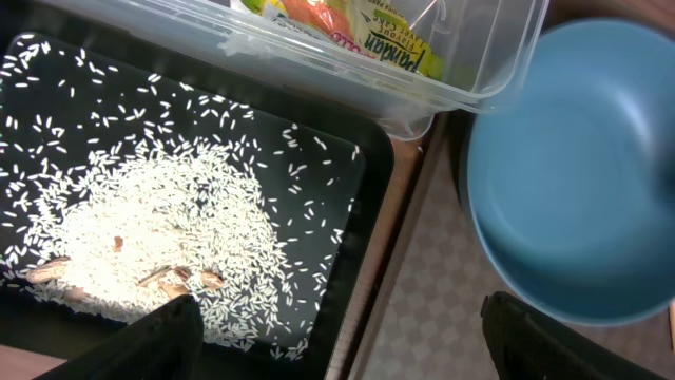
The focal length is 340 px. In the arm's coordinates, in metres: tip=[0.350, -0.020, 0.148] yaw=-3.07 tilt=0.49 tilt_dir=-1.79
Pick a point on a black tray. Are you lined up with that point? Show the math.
Black tray: pixel (43, 328)
Where the gripper would land: (306, 240)
Offset right in the picture ≈ -0.167 m
Offset up in the picture ≈ -0.055 m
Picture right, in the arm's axes = (cos(yaw), sin(yaw)) = (cos(-3.07), sin(-3.07)) = (-0.997, -0.072)
Picture up, in the arm's axes = (-sin(yaw), cos(yaw)) = (0.072, -0.997)
Move = offset right * picture right + offset up * picture up = -0.167 * (-0.997, -0.072) + (-0.055) * (0.072, -0.997) = (0.163, 0.067) m
Target = tip + move = (0.350, -0.020) + (0.163, 0.067) = (0.513, 0.047) m
Distance to move = sqrt(0.163^2 + 0.067^2) = 0.176 m
Lined up (within 0.02 m)? 0.176 >= 0.02, so no
